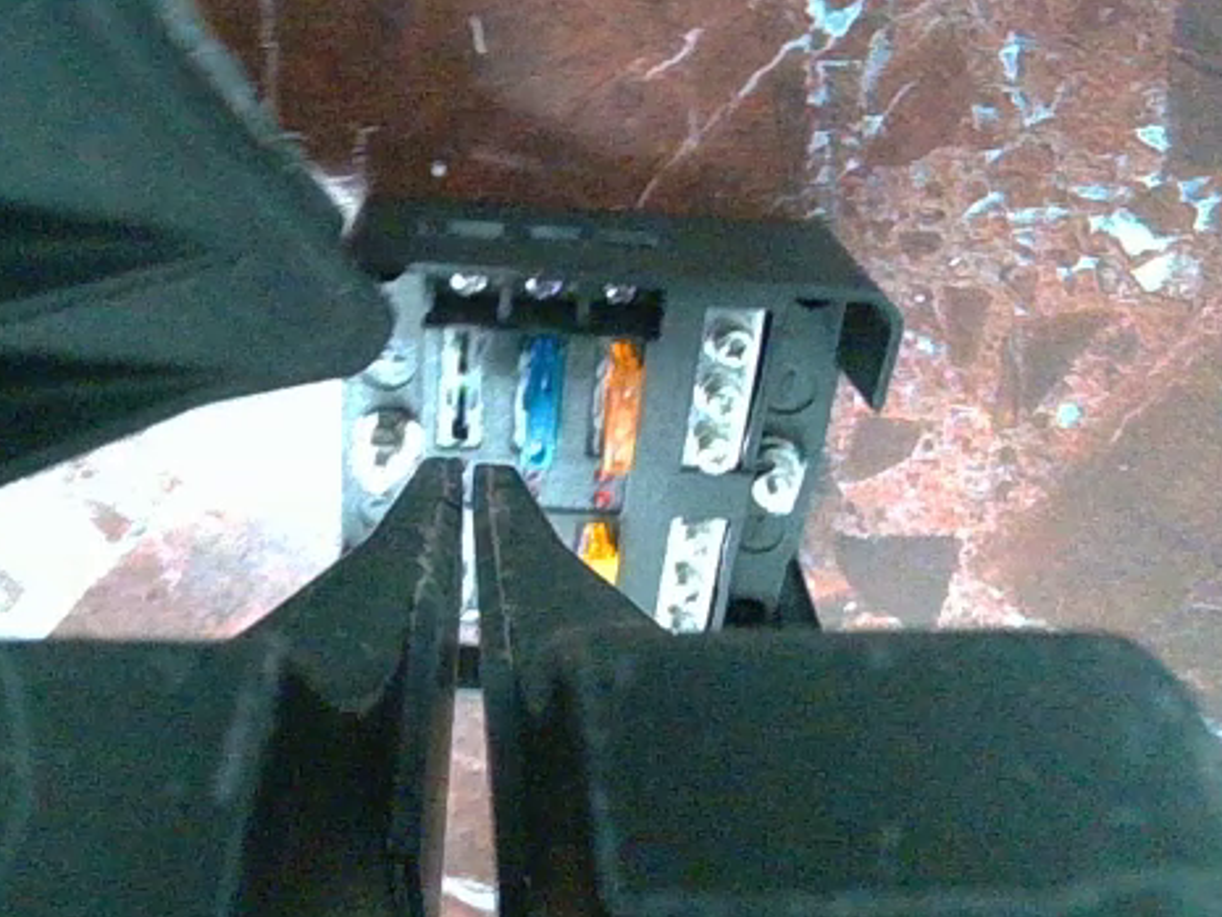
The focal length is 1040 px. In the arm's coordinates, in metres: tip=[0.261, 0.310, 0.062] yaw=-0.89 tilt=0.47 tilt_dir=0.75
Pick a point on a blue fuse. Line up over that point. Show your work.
Blue fuse: pixel (547, 350)
Where the gripper would land: (445, 409)
Gap right in the picture ~ 0.016 m
Gap up in the picture ~ 0.012 m
Picture right, in the arm's axes = (cos(yaw), sin(yaw)) = (cos(-0.89), sin(-0.89)) = (0.629, -0.777)
Picture up, in the arm's axes = (-sin(yaw), cos(yaw)) = (0.777, 0.629)
Move = gap right * picture right + gap up * picture up = 0.016 * (0.629, -0.777) + 0.012 * (0.777, 0.629) = (0.019, -0.005) m
New position = tip + move = (0.261, 0.310) + (0.019, -0.005) = (0.280, 0.305) m
Distance to move = sqrt(0.019**2 + (-0.005)**2) = 0.01965 m
Lined up already (within 0.02 m)? 0.01965 < 0.02, so yes
